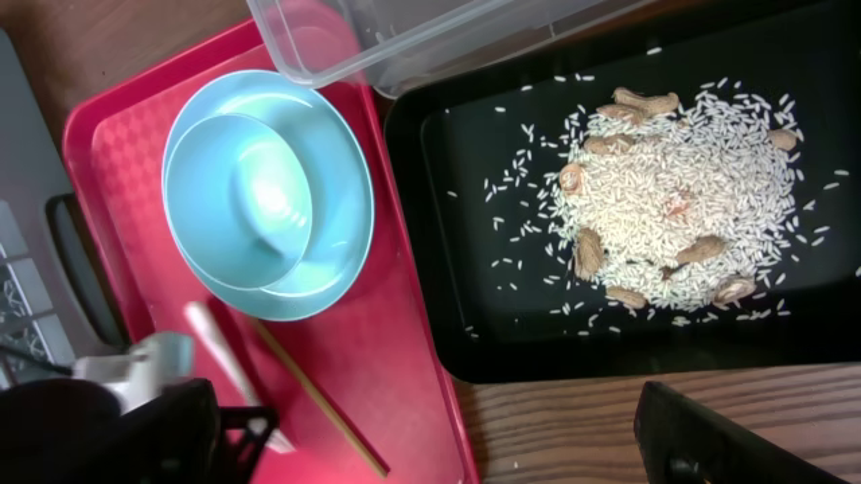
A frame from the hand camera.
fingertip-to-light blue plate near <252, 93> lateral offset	left 0.13 meters
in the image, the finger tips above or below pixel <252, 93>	below
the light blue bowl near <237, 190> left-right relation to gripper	left
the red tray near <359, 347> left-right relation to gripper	left
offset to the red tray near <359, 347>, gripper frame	left 0.05 meters, down 0.15 meters and forward 0.21 meters
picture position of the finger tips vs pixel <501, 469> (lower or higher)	higher
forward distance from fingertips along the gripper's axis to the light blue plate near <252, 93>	0.26 meters
